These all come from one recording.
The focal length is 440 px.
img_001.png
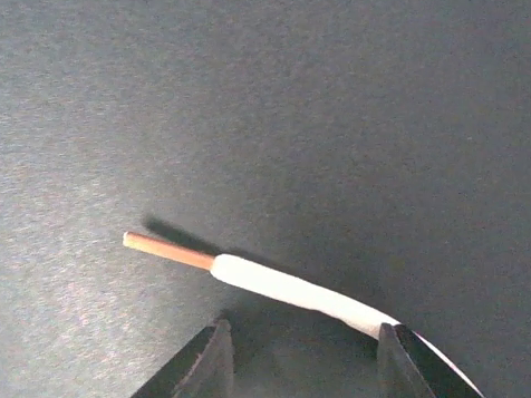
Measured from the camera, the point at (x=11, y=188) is 3.7 inches away.
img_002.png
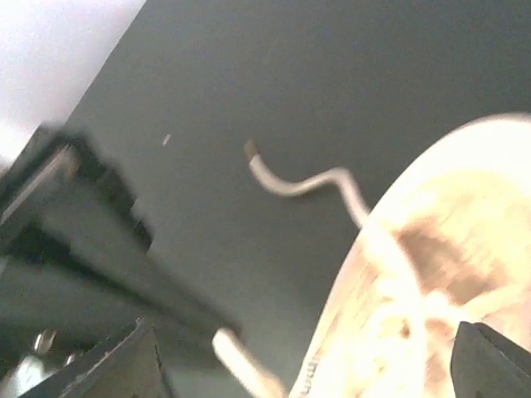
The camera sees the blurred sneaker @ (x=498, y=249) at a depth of 6.1 inches.
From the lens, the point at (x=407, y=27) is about 10.8 inches away.
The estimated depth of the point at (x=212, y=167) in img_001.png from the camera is 3.6 inches.
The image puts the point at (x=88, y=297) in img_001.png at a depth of 3.8 inches.
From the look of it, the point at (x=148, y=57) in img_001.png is 3.5 inches from the camera.
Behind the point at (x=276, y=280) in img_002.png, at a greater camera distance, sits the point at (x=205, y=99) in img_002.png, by 5.0 inches.
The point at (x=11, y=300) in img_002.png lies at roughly 5.3 inches from the camera.
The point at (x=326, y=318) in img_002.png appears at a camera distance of 7.3 inches.
